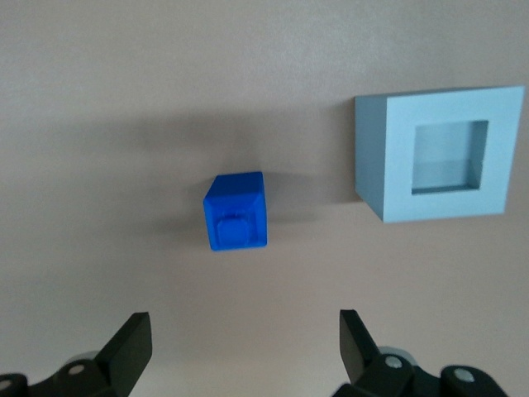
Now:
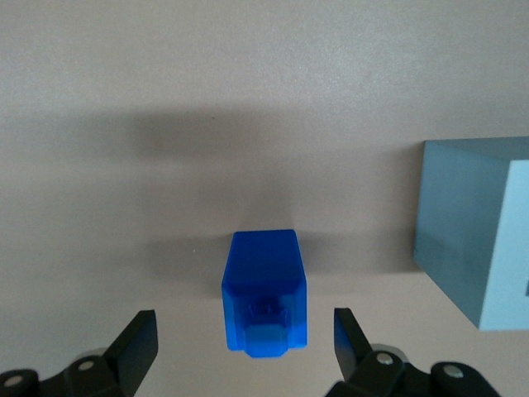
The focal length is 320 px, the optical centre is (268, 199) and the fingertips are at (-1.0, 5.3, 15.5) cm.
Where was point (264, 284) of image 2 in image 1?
[232, 197]
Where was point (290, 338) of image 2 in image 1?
[250, 231]
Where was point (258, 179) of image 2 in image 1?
[230, 134]
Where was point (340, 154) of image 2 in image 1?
[291, 110]
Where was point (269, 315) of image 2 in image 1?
[236, 217]
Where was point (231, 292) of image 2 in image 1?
[210, 203]
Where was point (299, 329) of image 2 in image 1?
[259, 228]
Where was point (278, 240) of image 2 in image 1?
[247, 177]
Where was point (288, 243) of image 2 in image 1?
[254, 178]
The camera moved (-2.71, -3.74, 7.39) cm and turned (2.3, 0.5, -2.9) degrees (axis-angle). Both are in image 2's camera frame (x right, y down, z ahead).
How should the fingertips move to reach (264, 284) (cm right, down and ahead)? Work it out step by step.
Same point in image 1: (232, 197)
Lens distortion: small
With the camera's turn undone = (232, 197) rotated by (-2.3, -0.5, 2.9) degrees = (229, 208)
Disparity in y = 208 - 284 = -76 px
Pixels from centre = 208 - 199 = 9 px
Depth = (focal length * move down - pixels from centre * move ahead) / disparity = (320 * (-3.74) - 9 * 7.39) / (-76) = (-1196.8 - 66.51) / (-76) = -1263.31 / (-76) = 16.6 cm
Right of the camera = (x - centre x) * depth / focal length = (264 - 268) * 16.6 / 320 = -0.2 cm
Down from the camera = (y - centre y) * depth / focal length = (284 - 199) * 16.6 / 320 = 4.4 cm
From the fingertips = (right, down, depth) - fingertips = (-0.2, 4.4, 16.6) - (-1.0, 5.3, 15.5) = (0.8, -0.9, 1.1) cm
Between the fingers? maybe
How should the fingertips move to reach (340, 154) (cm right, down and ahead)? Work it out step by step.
Same point in image 1: (291, 110)
Lens distortion: small
With the camera's turn undone = (291, 110) rotated by (-2.3, -0.5, 2.9) degrees = (292, 125)
Disparity in x = 292 - 340 = -48 px
Pixels from centre = 292 - 268 = 24 px
Depth = (focal length * move right - pixels from centre * move ahead) / disparity = (320 * (-2.71) - 24 * 7.39) / (-48) = (-867.2 - 177.36) / (-48) = -1044.56 / (-48) = 21.8 cm
Right of the camera = (x - centre x) * depth / focal length = (340 - 268) * 21.8 / 320 = 4.9 cm
Down from the camera = (y - centre y) * depth / focal length = (154 - 199) * 21.8 / 320 = -3.1 cm
From the fingertips = (right, down, depth) - fingertips = (4.9, -3.1, 21.8) - (-1.0, 5.3, 15.5) = (5.9, -8.4, 6.3) cm
Between the fingers? no
